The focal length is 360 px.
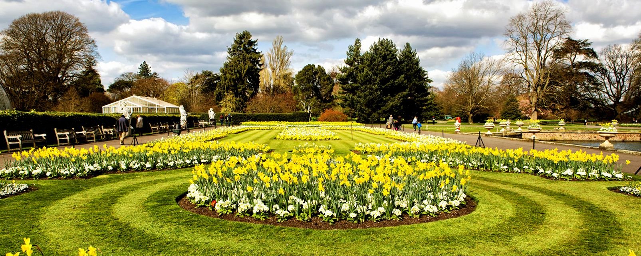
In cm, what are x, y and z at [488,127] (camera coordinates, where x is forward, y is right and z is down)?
(2531, 1192, -4)

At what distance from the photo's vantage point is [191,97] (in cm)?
5769

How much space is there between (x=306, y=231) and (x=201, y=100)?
5632 cm

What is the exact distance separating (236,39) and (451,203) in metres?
51.0

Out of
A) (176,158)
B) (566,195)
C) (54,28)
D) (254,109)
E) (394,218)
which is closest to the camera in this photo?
(394,218)

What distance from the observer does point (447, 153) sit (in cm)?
973

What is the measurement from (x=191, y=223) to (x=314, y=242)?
174cm

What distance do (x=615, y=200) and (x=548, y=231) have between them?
2.51 meters

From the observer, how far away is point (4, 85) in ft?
114

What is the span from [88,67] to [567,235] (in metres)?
48.5

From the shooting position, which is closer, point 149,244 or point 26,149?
point 149,244

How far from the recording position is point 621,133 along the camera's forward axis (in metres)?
22.2

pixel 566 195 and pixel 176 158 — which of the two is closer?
pixel 566 195

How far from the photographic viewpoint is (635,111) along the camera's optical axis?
45594mm

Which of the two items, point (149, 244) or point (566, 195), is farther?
point (566, 195)

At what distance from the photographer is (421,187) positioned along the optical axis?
5.23 metres

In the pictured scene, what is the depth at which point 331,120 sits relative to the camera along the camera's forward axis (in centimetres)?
3984

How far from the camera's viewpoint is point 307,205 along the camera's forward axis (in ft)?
15.7

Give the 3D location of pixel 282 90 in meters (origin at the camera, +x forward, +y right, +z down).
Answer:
(54.50, -5.74, -5.71)

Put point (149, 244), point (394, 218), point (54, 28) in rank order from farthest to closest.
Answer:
point (54, 28), point (394, 218), point (149, 244)

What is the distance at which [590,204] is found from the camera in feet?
18.5

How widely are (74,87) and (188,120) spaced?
2252 centimetres

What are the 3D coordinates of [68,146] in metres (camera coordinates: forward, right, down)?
(15.34, -10.87, 0.78)
